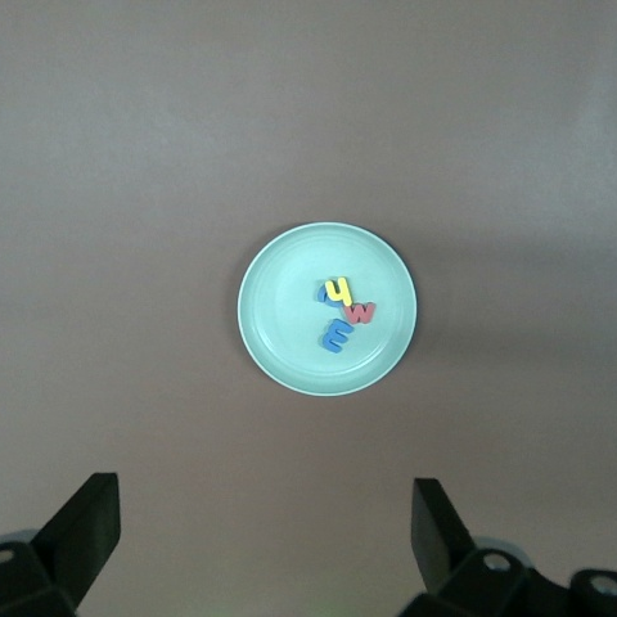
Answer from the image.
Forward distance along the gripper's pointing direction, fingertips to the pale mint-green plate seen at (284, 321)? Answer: 0.422 m
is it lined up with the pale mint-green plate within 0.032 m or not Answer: yes
